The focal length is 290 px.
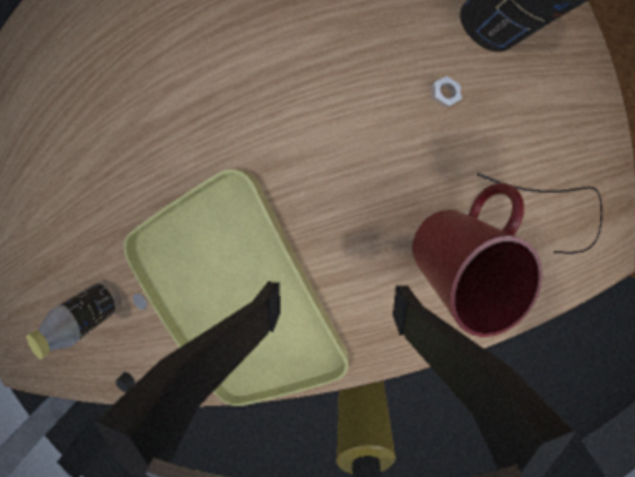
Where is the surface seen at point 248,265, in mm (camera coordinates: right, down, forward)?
(-72, 27, 293)

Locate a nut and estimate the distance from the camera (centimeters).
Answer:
(447,85), 22.9 centimeters

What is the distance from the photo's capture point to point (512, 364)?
1.043 metres

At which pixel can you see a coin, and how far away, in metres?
(140, 301), 0.322 metres

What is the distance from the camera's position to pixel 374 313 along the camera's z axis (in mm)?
297

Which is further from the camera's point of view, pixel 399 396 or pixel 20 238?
pixel 399 396

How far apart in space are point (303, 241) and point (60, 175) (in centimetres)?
37.1

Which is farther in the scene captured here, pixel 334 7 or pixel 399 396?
pixel 399 396

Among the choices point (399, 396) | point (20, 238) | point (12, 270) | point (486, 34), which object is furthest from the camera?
point (399, 396)

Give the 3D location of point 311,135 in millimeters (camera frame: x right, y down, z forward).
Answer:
(-6, -97, 259)

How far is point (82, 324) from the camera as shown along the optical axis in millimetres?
250

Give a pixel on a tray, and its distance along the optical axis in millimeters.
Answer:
(225, 273), 298 millimeters

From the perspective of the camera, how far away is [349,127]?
0.254 meters

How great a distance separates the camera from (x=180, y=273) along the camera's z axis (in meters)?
0.304

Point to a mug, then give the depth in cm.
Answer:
(489, 275), 23.1 cm

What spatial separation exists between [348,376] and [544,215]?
0.299 metres

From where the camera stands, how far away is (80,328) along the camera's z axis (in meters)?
0.246

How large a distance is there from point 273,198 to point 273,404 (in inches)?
48.74

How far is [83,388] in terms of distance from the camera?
0.403 metres

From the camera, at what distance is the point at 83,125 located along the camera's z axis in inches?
10.81

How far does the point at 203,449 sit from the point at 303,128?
1.935m
